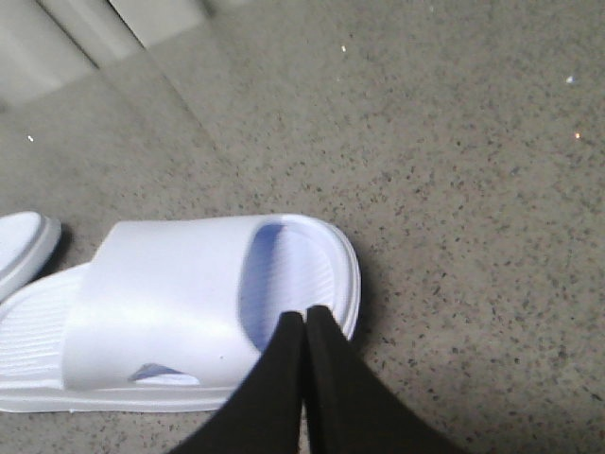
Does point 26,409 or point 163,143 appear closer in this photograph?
point 26,409

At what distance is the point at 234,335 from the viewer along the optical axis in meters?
0.187

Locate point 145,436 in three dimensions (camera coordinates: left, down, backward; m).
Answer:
(0.076, 0.104, -0.222)

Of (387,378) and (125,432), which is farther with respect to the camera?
(125,432)

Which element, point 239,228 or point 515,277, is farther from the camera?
point 239,228

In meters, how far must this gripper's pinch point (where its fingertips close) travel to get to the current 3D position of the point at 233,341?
0.077

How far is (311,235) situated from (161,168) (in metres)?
0.195

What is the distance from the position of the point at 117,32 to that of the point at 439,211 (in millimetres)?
510

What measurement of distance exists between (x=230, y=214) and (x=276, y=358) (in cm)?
21.8

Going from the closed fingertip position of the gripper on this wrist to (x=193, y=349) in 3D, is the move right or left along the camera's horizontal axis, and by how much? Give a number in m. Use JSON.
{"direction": "left", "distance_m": 0.047}

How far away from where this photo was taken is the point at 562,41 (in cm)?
27.4

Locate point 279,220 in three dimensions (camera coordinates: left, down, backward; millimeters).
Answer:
(14, 2, -238)

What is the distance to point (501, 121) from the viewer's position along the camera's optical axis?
253 mm

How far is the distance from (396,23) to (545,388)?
0.295 metres

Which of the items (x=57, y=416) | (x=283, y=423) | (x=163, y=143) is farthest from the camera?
(x=163, y=143)

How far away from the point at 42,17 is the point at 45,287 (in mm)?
429

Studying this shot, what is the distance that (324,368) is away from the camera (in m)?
0.084

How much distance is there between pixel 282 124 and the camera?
0.342 meters

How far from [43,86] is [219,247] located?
559mm

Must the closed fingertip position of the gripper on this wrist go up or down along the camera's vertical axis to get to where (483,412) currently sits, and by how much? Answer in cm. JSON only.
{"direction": "down", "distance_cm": 3.8}

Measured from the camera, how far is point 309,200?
10.90 inches

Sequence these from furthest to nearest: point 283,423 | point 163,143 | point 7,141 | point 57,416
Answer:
point 7,141 > point 163,143 > point 57,416 > point 283,423

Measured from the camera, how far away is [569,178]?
0.214 m

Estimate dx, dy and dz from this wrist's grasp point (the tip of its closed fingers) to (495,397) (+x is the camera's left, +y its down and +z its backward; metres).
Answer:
(-0.068, 0.033, -0.052)

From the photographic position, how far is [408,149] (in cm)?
27.0

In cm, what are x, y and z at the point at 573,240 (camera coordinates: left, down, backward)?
(-11.1, 1.0, -19.5)

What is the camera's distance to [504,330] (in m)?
0.183
